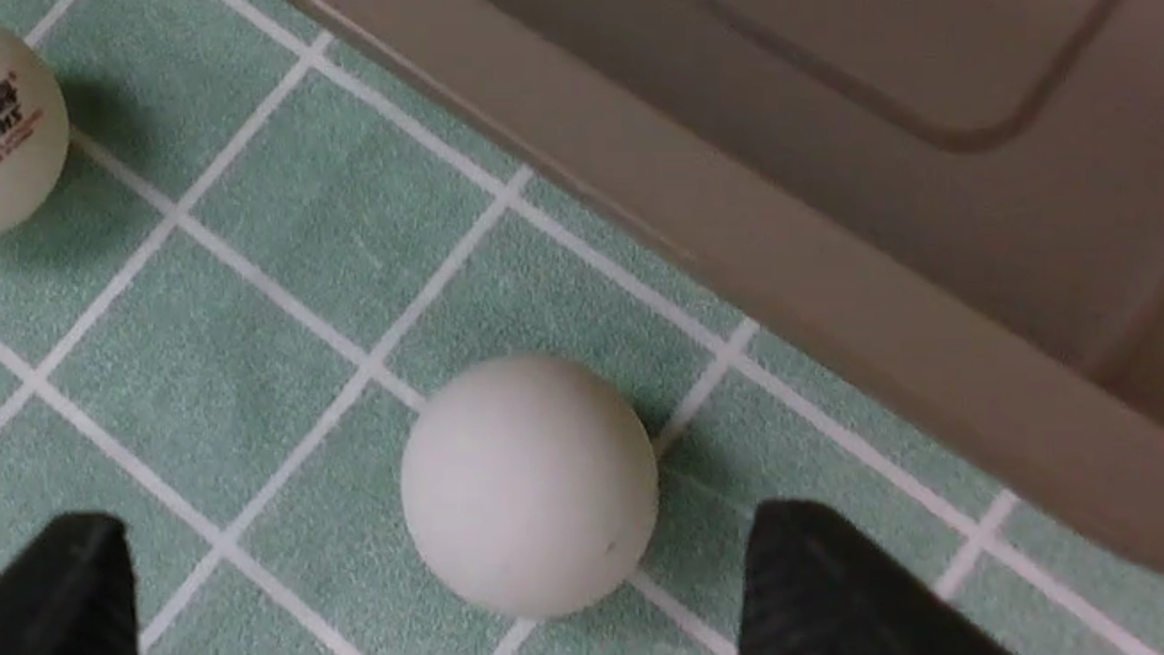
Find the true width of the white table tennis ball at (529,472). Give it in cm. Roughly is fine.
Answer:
4 cm.
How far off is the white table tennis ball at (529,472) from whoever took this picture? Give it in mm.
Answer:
236 mm.
